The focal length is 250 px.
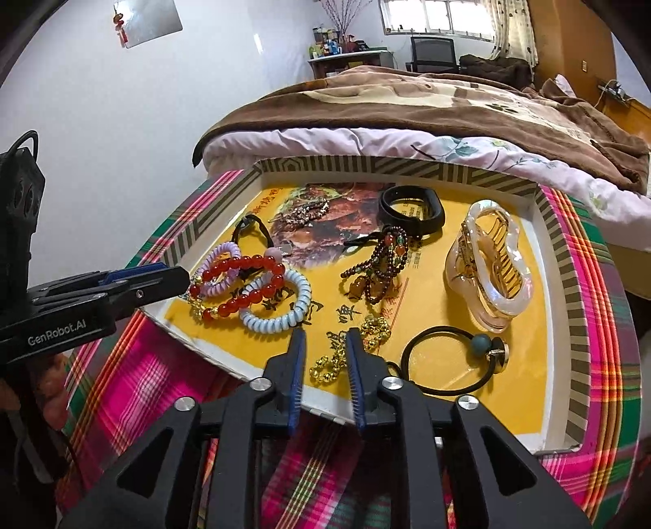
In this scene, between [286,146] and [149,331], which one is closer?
[149,331]

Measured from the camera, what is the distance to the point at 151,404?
14.1 centimetres

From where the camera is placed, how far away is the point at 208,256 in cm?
21.7

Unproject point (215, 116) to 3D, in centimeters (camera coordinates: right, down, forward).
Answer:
(-68.7, -99.9, 126.2)

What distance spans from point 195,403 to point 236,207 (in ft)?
0.82

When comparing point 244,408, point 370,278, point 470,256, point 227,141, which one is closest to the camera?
point 244,408

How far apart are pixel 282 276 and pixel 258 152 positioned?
57.8 centimetres

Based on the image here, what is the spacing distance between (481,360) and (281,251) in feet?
0.54

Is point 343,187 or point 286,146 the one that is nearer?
point 343,187

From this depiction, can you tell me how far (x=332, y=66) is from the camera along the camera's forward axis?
6.261 feet

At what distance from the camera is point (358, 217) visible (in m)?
0.22

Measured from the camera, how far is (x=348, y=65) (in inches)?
72.58

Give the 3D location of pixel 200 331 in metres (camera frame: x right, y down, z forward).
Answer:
(-0.097, 0.045, 0.176)

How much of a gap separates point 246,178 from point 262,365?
0.23 meters

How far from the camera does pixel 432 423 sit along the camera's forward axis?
0.06m

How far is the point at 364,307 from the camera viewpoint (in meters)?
0.16

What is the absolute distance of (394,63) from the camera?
65.39 inches

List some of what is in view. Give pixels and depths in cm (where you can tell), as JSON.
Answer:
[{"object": "shallow striped-rim tray", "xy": [570, 285]}, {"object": "black band", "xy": [411, 207]}, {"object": "gold bead chain", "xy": [335, 365]}, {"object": "teal bead", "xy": [481, 344], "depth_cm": 11.5}, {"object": "dark bead tassel", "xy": [379, 260], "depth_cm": 16.9}, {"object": "pale blue coil tie", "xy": [281, 309]}]
